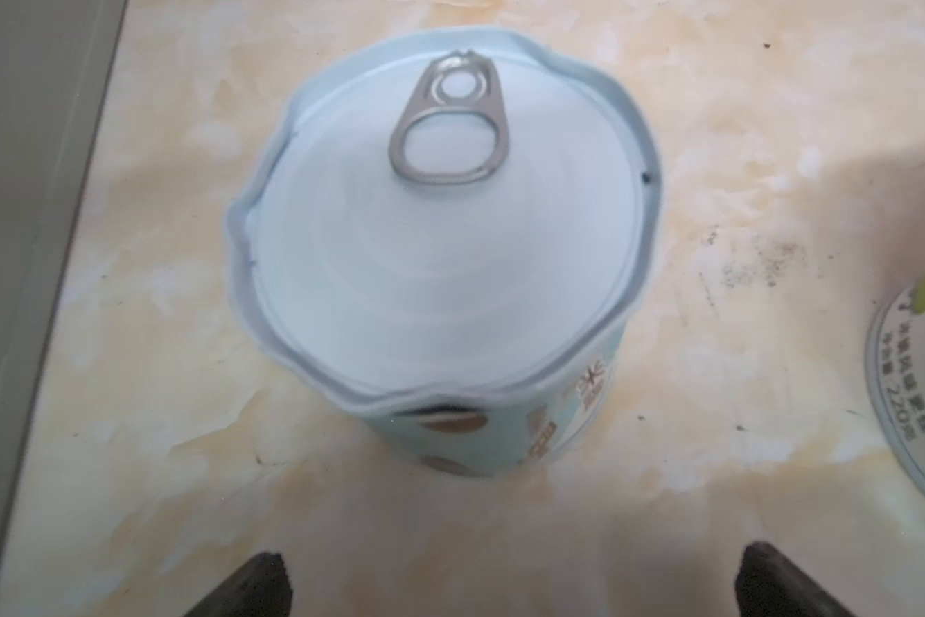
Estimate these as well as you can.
Operator: What's the sideways correction so the jaws line up with the teal can?
Robot: 1.0 centimeters to the left, approximately.
Operator: Distance from the jaw tips to the teal can along the approach axis?
Robot: 1.1 centimeters forward.
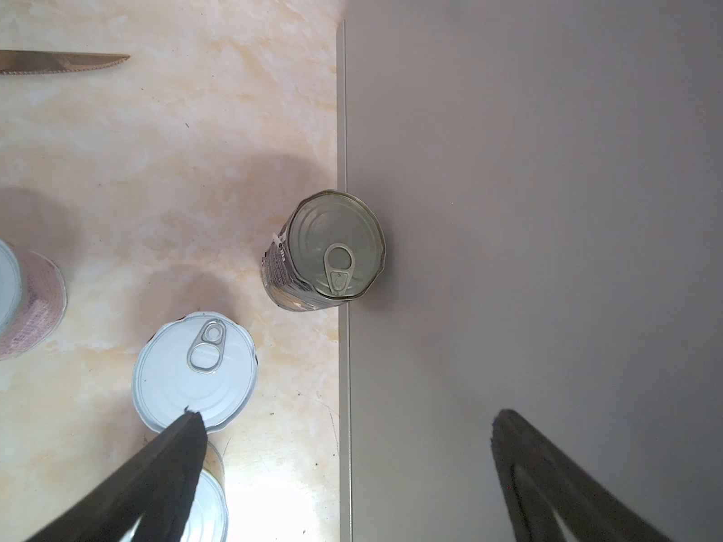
Operator: What's the sideways correction so the jaws line up with the dark-labelled tin at column 332, row 249?
Robot: 0.6 centimeters to the left, approximately.
Operator: Distance from the jaw tips to the dark-labelled tin at column 332, row 249 along the approach axis?
Robot: 12.6 centimeters forward.
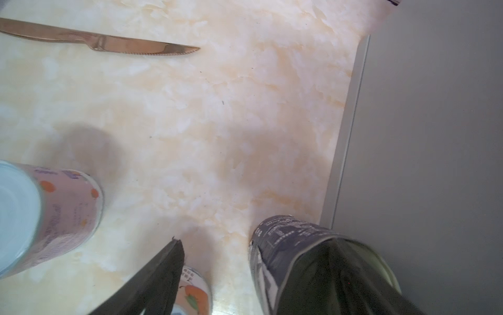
Operator: What's the sideways correction so the jaws line up with the pink-labelled tin at column 63, row 207?
Robot: 14.2 centimeters to the left, approximately.
Operator: Distance from the jaw tips to the pink-labelled tin at column 63, row 207 along the approach axis?
Robot: 4.0 centimeters forward.
